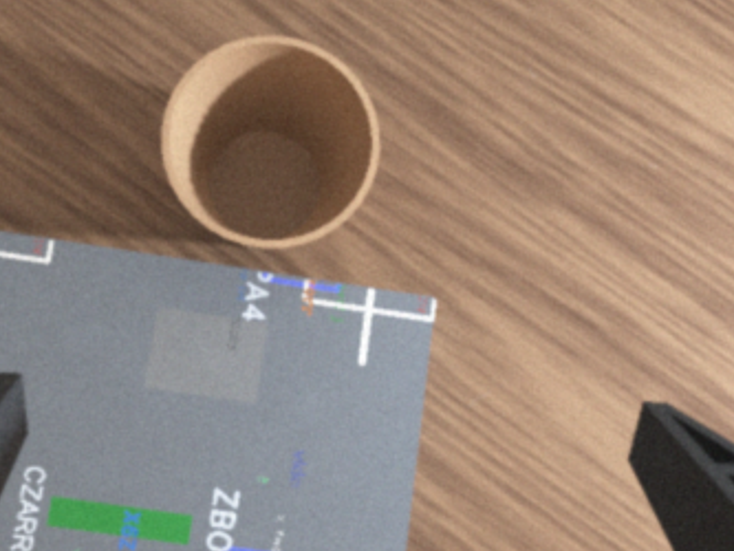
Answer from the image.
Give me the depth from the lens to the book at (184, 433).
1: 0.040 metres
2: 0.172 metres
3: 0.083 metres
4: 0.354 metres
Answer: 4
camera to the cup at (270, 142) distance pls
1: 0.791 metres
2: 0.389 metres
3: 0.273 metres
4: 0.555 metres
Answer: 2
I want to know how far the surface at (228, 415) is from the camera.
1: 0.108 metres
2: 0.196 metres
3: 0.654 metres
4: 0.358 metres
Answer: 4
